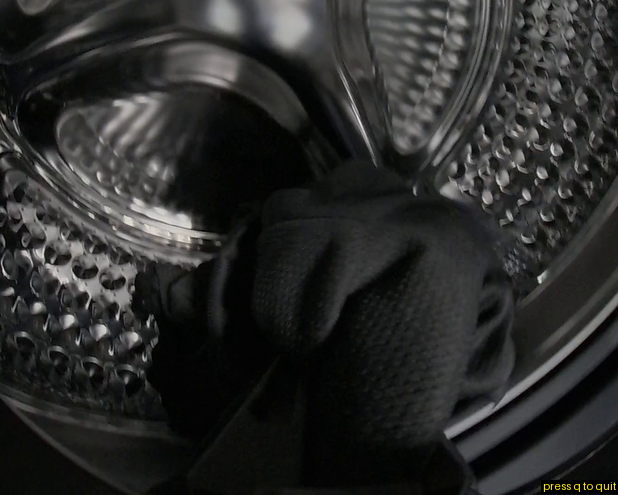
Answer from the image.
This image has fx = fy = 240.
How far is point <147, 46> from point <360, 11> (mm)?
151 mm
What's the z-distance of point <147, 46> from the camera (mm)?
107 mm
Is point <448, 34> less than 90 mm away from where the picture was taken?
no
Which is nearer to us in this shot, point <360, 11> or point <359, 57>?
point <360, 11>
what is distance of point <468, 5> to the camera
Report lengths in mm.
129 mm
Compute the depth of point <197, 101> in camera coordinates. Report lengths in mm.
146 mm
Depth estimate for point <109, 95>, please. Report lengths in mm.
125 mm
